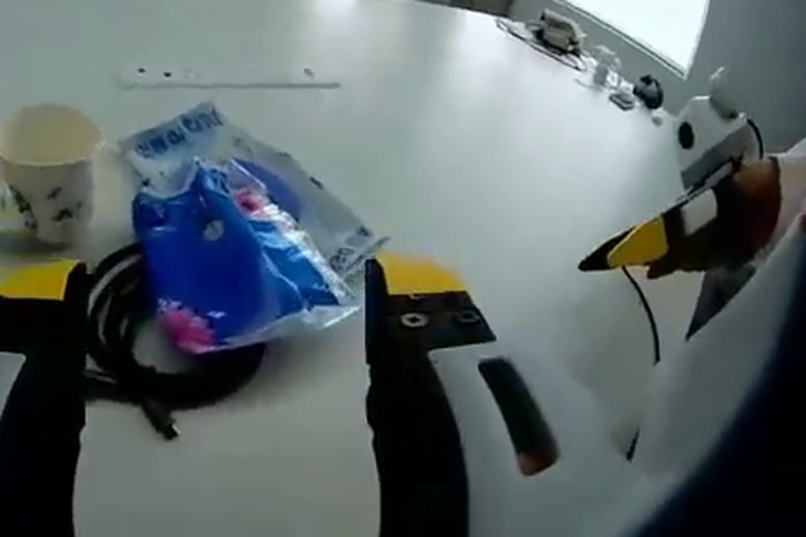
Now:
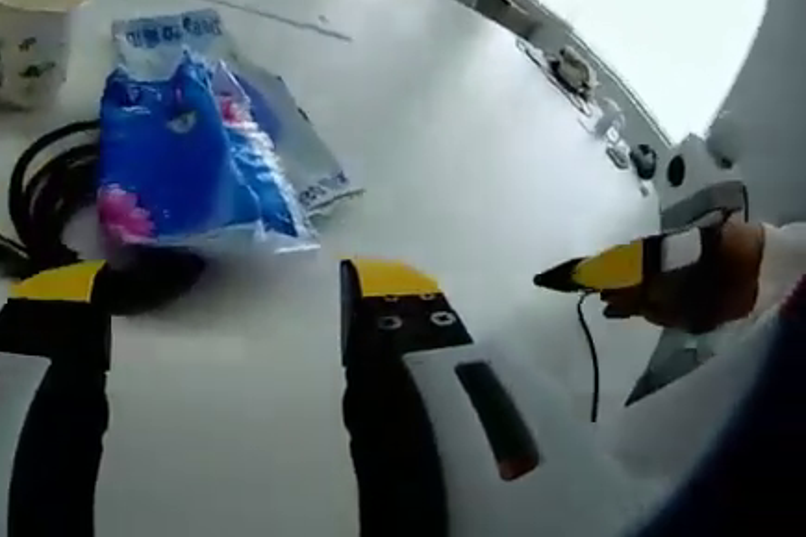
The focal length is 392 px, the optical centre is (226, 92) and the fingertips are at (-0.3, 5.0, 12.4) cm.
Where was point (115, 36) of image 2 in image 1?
[126, 152]
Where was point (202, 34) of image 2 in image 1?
[204, 129]
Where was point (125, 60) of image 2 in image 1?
[141, 176]
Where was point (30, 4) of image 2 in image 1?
[50, 160]
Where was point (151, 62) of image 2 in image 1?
[165, 173]
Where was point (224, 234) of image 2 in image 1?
[277, 326]
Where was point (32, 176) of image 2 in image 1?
[92, 307]
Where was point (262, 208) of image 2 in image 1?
[301, 290]
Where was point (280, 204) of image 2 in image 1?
[316, 277]
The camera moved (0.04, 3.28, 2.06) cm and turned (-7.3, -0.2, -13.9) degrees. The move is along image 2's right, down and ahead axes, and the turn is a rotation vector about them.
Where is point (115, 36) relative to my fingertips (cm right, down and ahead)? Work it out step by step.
Same point in image 1: (126, 152)
Lens distortion: too large to triangulate
Estimated depth ≈ 30.4 cm
Right of the camera ≈ -8.9 cm
Down from the camera ≈ -4.5 cm
Offset = (right, down, depth) − fingertips = (-8.9, -4.5, 30.4) − (-0.3, 5.0, 12.4) = (-8.6, -9.5, 18.0) cm
Is that point where the fingertips would close? no
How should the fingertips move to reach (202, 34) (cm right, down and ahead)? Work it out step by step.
Same point in image 1: (204, 129)
Lens distortion: small
Corrected for the turn = (204, 129) rotated by (7.3, 0.2, 13.9) degrees = (203, 73)
Shift in y = 73 − 34 = 39 px
Pixels from centre = 73 − 92 = -19 px
Depth = (focal length × move down − pixels from centre × move ahead) ÷ shift = (392 × 3.28 − (-19) × 2.06) ÷ 39 = (1285.76 − (-39.14)) ÷ 39 = 1324.9 ÷ 39 = 34.0 cm
Right of the camera = (x − centre x) × depth ÷ focal length = (202 − 226) × 34.0 ÷ 392 = -2.1 cm
Down from the camera = (y − centre y) × depth ÷ focal length = (34 − 92) × 34.0 ÷ 392 = -5.0 cm
Offset = (right, down, depth) − fingertips = (-2.1, -5.0, 34.0) − (-0.3, 5.0, 12.4) = (-1.8, -10.0, 21.6) cm
Is that point where the fingertips would close? no
